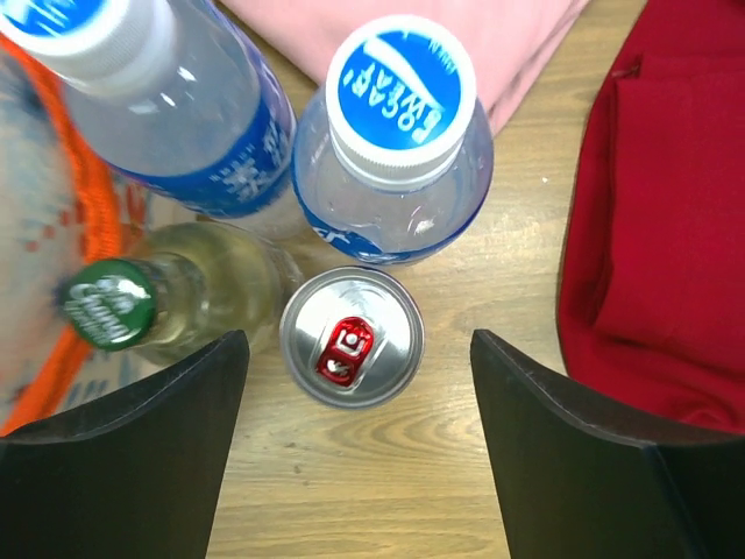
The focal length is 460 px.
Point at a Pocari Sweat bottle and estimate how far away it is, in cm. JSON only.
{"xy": [394, 154], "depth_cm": 8.9}
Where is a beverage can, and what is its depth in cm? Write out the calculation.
Pixel: (353, 325)
Opposite edges: (321, 275), (385, 402)
Apparent span = √((385 − 321)² + (402 − 275)²) = 142 px
Physical span ≈ 5.1 cm
Distance = focal length × physical span / apparent span = 460 × 5.1 / 142 = 16.5 cm
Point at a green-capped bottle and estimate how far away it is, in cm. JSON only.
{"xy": [194, 282], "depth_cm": 15.5}
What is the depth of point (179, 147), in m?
0.131
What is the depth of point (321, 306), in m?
0.162
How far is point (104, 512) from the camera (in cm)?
7.2
